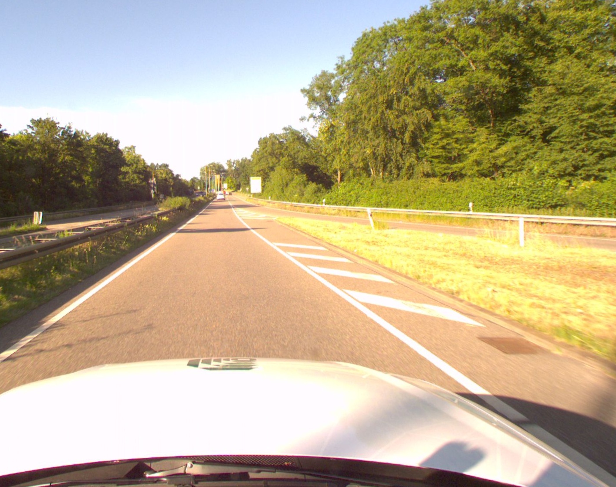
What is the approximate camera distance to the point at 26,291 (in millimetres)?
6198

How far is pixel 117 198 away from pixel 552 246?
229 ft

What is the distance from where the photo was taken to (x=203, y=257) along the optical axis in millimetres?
10874

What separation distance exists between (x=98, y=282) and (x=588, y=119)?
125 ft

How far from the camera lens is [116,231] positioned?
13875mm

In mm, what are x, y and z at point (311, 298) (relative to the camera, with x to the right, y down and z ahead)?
(-16, 811, 6685)

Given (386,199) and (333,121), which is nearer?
(386,199)

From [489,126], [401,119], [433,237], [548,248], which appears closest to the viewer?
[548,248]

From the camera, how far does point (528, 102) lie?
140 feet

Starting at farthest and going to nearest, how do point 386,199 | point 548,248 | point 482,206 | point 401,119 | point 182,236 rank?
1. point 401,119
2. point 386,199
3. point 482,206
4. point 182,236
5. point 548,248

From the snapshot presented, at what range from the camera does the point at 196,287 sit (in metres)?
7.18

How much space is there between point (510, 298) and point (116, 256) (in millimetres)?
8824

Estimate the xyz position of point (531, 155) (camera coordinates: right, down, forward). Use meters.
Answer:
(17.68, -7.33, 38.96)

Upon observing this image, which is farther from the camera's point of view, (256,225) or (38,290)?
(256,225)

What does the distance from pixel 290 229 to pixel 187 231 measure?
4.78 metres

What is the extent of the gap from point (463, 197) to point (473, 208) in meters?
2.87

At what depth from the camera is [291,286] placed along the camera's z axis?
7.48m

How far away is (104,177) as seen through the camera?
65.6 metres

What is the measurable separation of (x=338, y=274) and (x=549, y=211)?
1879 cm

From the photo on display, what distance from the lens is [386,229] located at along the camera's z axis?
20610 millimetres

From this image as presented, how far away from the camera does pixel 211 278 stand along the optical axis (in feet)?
26.6

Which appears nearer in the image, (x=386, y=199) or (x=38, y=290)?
(x=38, y=290)

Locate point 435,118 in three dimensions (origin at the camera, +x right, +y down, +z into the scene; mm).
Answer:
(12221, -12409, 44878)
